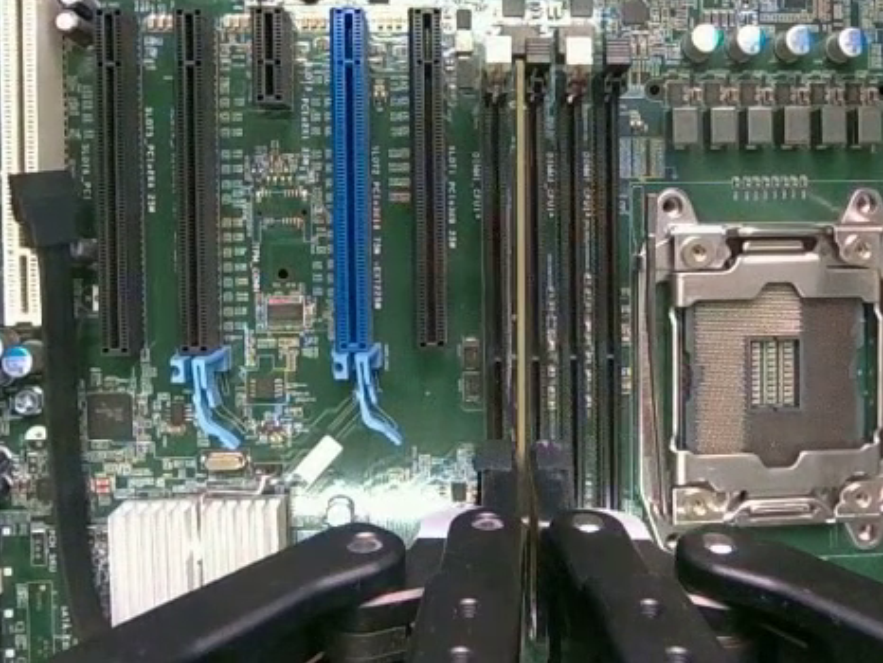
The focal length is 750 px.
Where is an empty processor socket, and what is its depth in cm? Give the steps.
Location: (766, 366)
Edges: (774, 522), (777, 225)
Apparent size = √((777 - 774)² + (522 - 225)²) = 297 px
True size ≈ 8.3 cm
Depth = focal length × true size / apparent size = 750 × 8.3 / 297 = 21.0 cm
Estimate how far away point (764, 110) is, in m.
0.201
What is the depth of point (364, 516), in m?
0.205
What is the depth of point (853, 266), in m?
0.208
